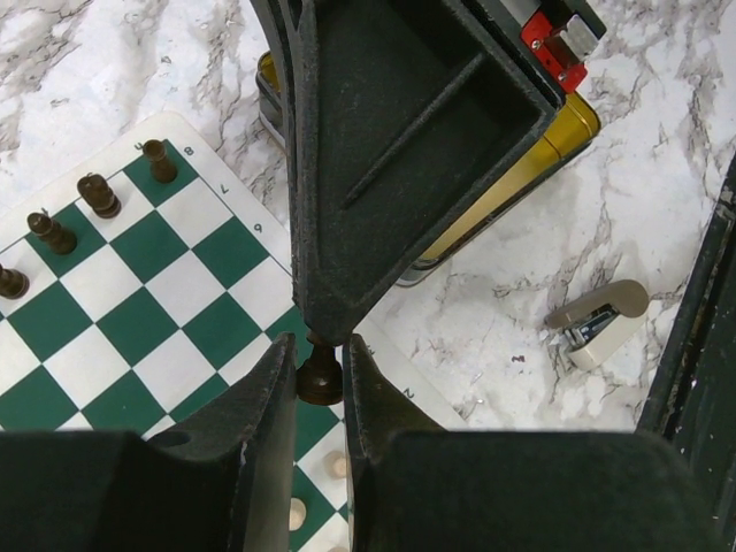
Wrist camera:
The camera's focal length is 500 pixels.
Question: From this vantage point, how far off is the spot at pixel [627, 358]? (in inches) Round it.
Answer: 14 inches

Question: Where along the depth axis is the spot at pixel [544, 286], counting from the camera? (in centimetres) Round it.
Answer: 36 centimetres

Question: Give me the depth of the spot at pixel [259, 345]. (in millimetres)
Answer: 311 millimetres

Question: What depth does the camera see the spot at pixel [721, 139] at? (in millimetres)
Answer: 425 millimetres

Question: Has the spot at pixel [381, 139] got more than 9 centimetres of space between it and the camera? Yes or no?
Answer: yes

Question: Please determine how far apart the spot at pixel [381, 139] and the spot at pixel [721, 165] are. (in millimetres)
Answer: 414 millimetres

